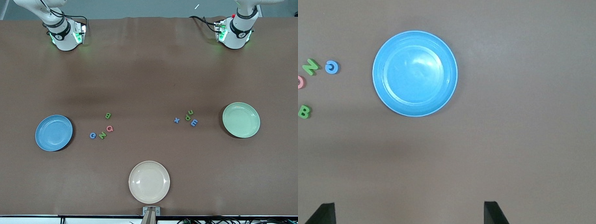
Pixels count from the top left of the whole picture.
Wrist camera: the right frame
[request] What's the distance from my viewpoint to the blue plate at pixel (414,72) (centimeters)? A rough figure will do. Format: JSON
[reply] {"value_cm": 60}
[request] distance from the blue plate at pixel (414,72) to the spot at pixel (417,155) (centimeters)? A rough figure will do. Format: JSON
[reply] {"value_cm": 21}
[request] Let me know the depth of the spot at pixel (572,30). (Unit: centimeters) A rough figure will do. Format: JSON
[reply] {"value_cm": 61}
[request] Is the spot at pixel (358,47) at less than 40 centimetres from the camera? Format: JSON
[reply] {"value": false}
[request] Given 100 centimetres, is the spot at pixel (417,155) nearer the camera than that? Format: JSON
[reply] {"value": true}
[request] What's the z-distance of the spot at pixel (545,178) from the camera (centimeters)? A rough figure will do. Format: JSON
[reply] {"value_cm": 66}
